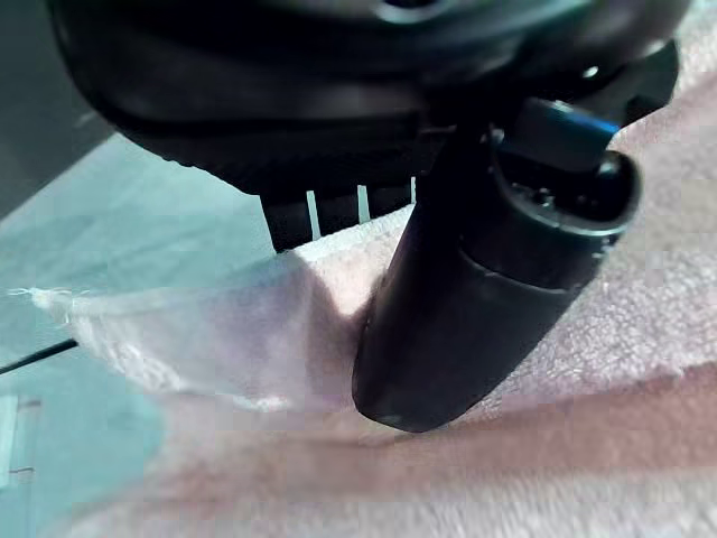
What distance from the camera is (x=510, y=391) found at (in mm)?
88

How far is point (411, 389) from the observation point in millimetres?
79

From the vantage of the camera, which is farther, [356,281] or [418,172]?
[356,281]

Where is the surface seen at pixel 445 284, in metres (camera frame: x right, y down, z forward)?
(0.013, 0.000, 0.060)

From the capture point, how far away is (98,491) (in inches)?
5.09

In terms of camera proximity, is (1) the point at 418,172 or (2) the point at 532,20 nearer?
(2) the point at 532,20

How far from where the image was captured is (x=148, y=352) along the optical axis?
125 mm

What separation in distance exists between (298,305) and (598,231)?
0.075 m

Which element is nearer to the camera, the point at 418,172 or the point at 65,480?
the point at 418,172

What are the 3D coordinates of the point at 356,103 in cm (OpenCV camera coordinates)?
(-0.3, -2.9, 5.4)

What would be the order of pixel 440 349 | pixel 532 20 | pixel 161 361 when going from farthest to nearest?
pixel 161 361 > pixel 440 349 > pixel 532 20

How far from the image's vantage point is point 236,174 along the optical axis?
0.230 feet

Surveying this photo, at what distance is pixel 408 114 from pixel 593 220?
33 millimetres

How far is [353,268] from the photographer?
0.096m

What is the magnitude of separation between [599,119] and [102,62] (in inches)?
2.78

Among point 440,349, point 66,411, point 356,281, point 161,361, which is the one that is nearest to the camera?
point 440,349

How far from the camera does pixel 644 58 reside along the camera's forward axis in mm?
50

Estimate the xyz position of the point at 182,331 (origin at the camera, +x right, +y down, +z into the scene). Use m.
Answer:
(-0.065, 0.016, 0.115)

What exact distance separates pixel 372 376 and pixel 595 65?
0.237ft

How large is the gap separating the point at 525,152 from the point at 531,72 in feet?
0.035

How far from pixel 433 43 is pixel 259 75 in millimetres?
26

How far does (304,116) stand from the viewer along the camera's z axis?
0.183 ft

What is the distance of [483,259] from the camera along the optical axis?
5.5 cm
